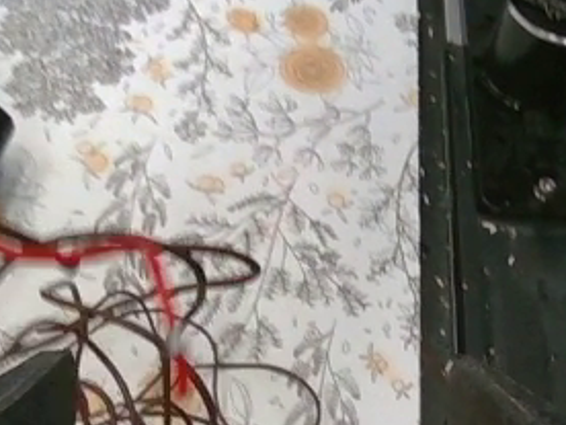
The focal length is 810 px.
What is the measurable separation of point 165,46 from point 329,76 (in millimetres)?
99

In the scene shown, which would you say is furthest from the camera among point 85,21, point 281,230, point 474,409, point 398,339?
point 85,21

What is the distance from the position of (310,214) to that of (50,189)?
0.448 ft

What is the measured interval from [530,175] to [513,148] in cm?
1.9

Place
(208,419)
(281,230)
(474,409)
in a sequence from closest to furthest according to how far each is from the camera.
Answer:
(474,409) < (208,419) < (281,230)

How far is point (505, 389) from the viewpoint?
0.120 metres

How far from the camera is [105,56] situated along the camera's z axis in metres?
0.478

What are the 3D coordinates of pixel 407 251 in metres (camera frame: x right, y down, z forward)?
(0.064, 0.021, 0.420)

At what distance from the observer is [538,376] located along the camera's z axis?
15.28 inches

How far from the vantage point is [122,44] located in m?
0.485

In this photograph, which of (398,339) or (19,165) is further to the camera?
(19,165)

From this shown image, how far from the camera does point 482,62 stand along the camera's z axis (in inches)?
19.04

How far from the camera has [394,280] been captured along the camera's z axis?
409mm

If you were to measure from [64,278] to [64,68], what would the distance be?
14.1 cm

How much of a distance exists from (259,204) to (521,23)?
16.9cm

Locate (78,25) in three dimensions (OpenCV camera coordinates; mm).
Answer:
(-123, -112, 491)

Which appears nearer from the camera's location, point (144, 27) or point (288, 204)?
point (288, 204)

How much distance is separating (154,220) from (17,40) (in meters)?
0.153

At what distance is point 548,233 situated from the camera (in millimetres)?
438

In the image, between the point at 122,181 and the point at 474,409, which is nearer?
the point at 474,409

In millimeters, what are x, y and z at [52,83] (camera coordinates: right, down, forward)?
(-131, -73, 462)

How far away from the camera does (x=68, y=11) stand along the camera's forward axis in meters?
0.497

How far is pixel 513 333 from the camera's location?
15.80 inches
